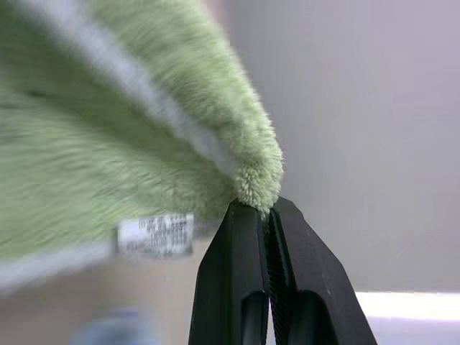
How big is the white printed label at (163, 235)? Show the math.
True size ≈ 2.3 cm
Edges: (118, 235), (192, 235)
Size in pixels = 192 − 118 = 74 px
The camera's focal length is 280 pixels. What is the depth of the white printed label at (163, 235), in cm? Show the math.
Depth = focal length × true size ÷ size in pixels = 280 × 2.3 ÷ 74 = 8.7 cm
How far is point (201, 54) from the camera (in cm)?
7.1
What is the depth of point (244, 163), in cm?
7.9
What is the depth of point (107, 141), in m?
0.088
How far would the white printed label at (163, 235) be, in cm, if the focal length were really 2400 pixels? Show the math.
Depth = focal length × true size ÷ size in pixels = 2400 × 2.3 ÷ 74 = 74.6 cm
